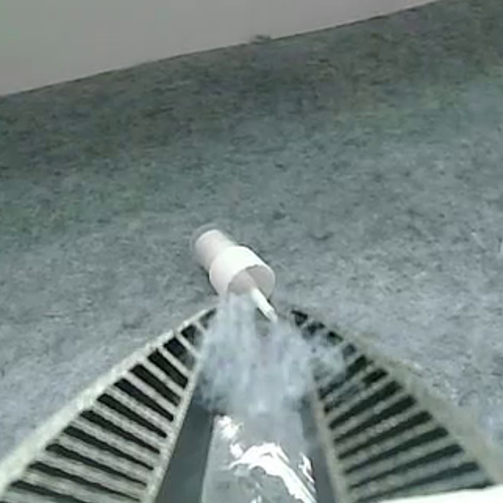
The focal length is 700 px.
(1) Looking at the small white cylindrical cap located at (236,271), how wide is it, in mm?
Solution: 21 millimetres
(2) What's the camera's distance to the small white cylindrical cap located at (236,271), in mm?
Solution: 278 millimetres
